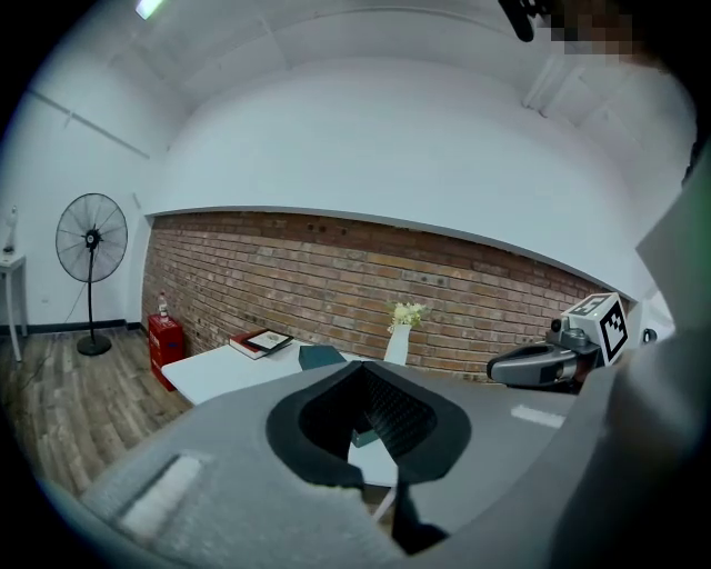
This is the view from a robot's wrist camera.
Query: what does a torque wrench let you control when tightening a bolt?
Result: How much torque is applied
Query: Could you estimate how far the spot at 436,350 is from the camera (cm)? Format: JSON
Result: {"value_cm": 77.5}
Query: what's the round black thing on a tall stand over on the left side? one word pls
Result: Fan
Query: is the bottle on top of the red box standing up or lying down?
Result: Standing upright
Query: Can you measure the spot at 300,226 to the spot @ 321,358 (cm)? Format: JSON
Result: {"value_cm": 70.5}
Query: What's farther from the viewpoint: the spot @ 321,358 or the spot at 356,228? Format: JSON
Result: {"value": "spot at 356,228"}
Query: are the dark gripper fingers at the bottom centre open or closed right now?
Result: Open, with a gap between them
